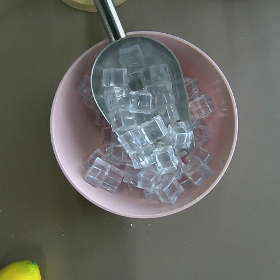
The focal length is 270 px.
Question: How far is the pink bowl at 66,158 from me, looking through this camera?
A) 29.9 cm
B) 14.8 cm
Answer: A) 29.9 cm

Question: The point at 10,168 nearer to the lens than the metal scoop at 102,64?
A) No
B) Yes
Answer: A) No

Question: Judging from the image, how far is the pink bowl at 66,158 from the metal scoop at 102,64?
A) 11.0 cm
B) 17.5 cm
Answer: A) 11.0 cm

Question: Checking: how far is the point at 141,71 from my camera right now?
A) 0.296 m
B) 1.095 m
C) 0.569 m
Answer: A) 0.296 m

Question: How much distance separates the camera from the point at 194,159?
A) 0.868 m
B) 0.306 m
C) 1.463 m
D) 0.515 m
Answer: B) 0.306 m

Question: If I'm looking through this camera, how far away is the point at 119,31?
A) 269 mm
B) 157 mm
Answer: A) 269 mm

